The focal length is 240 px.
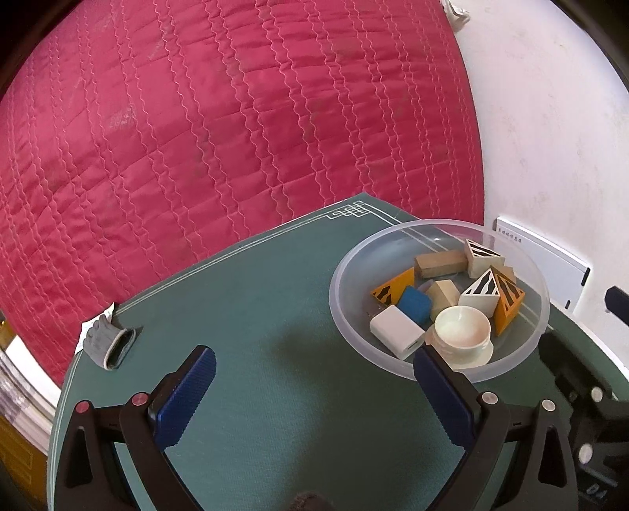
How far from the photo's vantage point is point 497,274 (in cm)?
18.7

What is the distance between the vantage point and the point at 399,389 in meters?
0.17

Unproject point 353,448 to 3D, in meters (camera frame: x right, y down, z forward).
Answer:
(0.027, 0.123, 0.141)

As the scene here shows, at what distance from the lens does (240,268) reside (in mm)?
392

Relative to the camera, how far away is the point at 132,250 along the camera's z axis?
15.92 inches

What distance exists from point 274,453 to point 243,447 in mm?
29

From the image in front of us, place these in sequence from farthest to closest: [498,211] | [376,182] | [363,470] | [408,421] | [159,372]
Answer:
[498,211], [376,182], [159,372], [408,421], [363,470]

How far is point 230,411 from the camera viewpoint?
188mm

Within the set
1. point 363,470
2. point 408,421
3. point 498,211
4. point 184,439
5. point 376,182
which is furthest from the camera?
point 498,211

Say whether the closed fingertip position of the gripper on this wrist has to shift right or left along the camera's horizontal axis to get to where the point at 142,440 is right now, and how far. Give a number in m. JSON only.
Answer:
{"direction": "left", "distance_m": 0.049}

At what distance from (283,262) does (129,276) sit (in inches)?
14.54

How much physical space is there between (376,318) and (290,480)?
0.15 meters

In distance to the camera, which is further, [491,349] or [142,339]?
[142,339]

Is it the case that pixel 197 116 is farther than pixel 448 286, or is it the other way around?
pixel 197 116

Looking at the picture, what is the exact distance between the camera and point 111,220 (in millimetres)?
359

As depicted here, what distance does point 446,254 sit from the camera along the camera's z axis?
0.25 meters

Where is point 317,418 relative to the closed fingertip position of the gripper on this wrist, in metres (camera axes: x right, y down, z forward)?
(0.001, 0.077, 0.038)

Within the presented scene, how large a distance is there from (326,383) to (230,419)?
9.4 cm

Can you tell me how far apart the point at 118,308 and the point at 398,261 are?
576 millimetres

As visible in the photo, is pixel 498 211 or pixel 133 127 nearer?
pixel 133 127

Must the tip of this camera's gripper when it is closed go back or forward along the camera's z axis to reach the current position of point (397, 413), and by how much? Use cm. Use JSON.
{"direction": "forward", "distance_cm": 2.2}

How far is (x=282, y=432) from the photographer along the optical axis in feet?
0.54

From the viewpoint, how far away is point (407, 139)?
1.622ft

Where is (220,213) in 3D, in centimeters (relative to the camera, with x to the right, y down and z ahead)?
(-19.2, -12.7, 44.9)

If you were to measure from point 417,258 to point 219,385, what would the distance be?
0.26 m

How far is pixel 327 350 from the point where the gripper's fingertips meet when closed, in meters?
0.10

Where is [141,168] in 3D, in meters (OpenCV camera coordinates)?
(-0.338, -0.209, 0.345)
